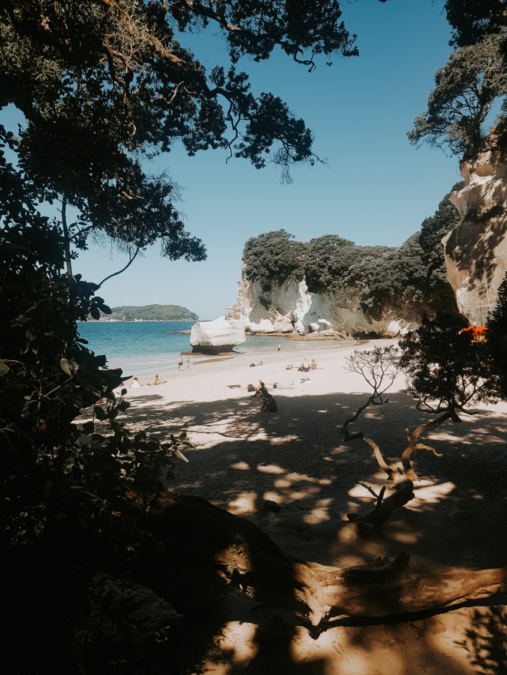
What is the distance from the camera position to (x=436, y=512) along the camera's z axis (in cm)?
607

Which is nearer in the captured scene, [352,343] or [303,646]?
[303,646]

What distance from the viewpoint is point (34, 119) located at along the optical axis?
4023 millimetres

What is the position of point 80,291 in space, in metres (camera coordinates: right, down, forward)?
(-1.18, -0.32, 2.60)

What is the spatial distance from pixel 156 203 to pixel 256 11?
181 inches

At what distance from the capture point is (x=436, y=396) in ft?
24.2

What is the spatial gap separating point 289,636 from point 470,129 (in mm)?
33504

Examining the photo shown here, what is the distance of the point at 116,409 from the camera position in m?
2.31

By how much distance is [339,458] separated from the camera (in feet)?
28.7

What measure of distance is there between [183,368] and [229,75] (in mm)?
25464

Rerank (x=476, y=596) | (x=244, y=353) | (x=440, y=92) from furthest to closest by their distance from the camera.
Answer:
1. (x=244, y=353)
2. (x=440, y=92)
3. (x=476, y=596)

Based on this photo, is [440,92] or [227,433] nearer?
[227,433]

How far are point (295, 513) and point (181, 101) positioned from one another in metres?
9.30

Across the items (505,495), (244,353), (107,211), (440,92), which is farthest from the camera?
(244,353)

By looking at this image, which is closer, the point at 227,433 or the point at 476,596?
the point at 476,596

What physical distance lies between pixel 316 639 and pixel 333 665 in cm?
25

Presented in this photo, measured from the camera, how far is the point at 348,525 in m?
5.17

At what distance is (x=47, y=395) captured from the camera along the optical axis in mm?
1784

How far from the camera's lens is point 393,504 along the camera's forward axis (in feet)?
17.2

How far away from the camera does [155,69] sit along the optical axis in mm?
8070

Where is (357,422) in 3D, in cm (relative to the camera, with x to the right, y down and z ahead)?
(323, 266, 1183)

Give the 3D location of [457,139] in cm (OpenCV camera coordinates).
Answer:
(1528, -1486, 2844)

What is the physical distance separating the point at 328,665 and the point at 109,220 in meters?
6.48
